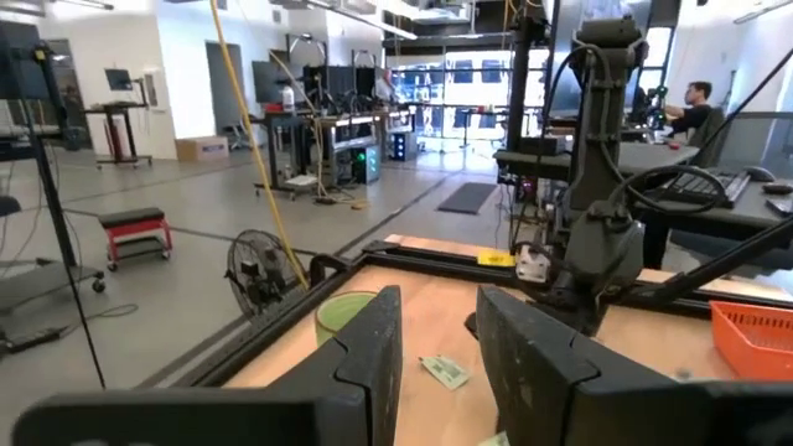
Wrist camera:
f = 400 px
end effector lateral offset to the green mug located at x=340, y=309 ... 77 mm to the left
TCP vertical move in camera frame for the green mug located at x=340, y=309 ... down
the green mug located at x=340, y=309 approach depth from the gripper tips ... 288 mm
